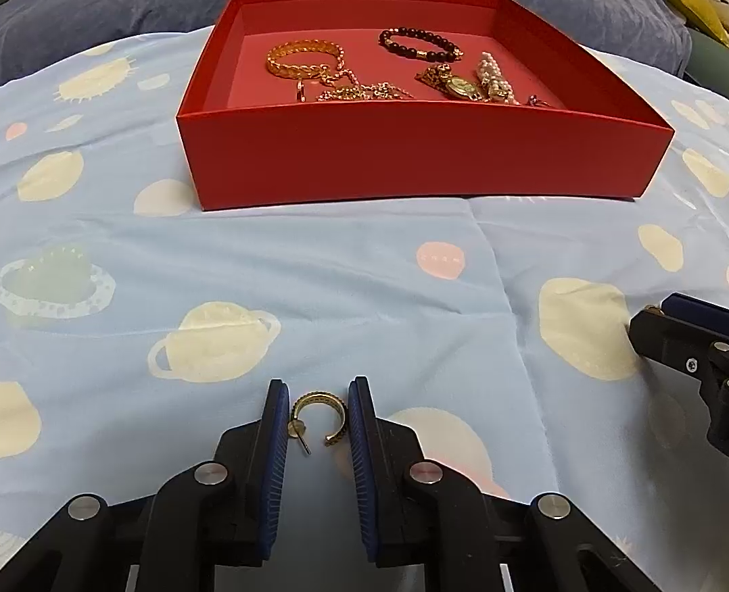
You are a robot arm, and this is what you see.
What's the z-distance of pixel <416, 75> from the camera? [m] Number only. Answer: 0.262
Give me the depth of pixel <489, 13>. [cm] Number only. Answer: 31.2
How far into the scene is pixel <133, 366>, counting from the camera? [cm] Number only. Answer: 12.5
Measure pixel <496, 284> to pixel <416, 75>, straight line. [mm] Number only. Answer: 180
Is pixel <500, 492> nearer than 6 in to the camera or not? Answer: yes
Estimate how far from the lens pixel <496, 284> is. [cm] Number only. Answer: 16.0
